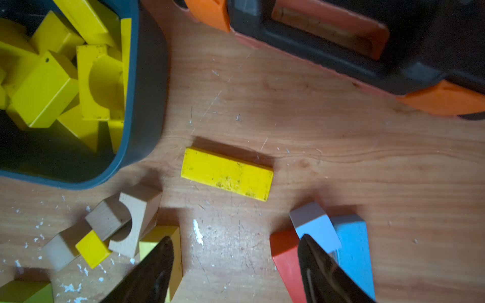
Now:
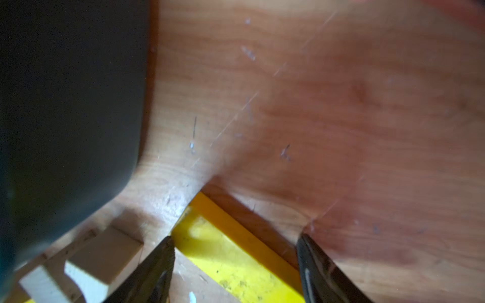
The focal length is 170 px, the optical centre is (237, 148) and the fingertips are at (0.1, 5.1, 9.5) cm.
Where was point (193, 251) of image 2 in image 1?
[196, 174]
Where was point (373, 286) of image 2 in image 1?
[294, 185]
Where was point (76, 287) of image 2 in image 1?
[126, 210]
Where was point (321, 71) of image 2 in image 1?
[248, 77]
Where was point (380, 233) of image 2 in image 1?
[290, 152]
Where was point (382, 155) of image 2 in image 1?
[281, 112]
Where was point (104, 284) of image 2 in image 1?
[144, 201]
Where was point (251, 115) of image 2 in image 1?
[219, 101]
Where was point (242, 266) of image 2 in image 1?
[222, 166]
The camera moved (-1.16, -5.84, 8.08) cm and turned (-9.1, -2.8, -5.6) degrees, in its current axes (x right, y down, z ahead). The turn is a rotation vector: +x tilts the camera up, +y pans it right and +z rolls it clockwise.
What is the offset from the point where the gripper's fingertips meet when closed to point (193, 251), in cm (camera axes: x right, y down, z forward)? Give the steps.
Same point in image 1: (196, 174)
Lens distortion: small
Corrected for the turn = (196, 174) rotated by (9.1, 2.8, 5.6) degrees = (204, 143)
Disparity in y = 143 − 251 = -108 px
Pixels from centre = 143 − 148 = -5 px
Depth = (focal length × move down − pixels from centre × move ahead) ÷ disparity = (170 × (-5.84) − (-5) × 8.08) ÷ (-108) = (-992.8 − (-40.4)) ÷ (-108) = -952.4 ÷ (-108) = 8.8 cm
Right of the camera ≈ -2.3 cm
Down from the camera ≈ 5.0 cm
Offset = (right, down, depth) − fingertips = (-2.3, 5.0, 8.8) − (0.1, 5.1, 9.5) = (-2.4, -0.1, -0.7) cm
Between the fingers? maybe
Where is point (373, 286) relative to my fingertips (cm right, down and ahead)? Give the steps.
Same point in image 1: (294, 185)
Lens distortion: small
Corrected for the turn = (294, 185) rotated by (9.1, 2.8, 5.6) degrees = (299, 164)
Disparity in y = 164 − 286 = -122 px
Pixels from centre = 164 − 148 = 16 px
Depth = (focal length × move down − pixels from centre × move ahead) ÷ disparity = (170 × (-5.84) − 16 × 8.08) ÷ (-122) = (-992.8 − 129.28) ÷ (-122) = -1122.08 ÷ (-122) = 9.2 cm
Right of the camera ≈ 7.3 cm
Down from the camera ≈ 7.0 cm
Offset = (right, down, depth) − fingertips = (7.3, 7.0, 9.2) − (0.1, 5.1, 9.5) = (7.2, 1.9, -0.3) cm
Between the fingers? no
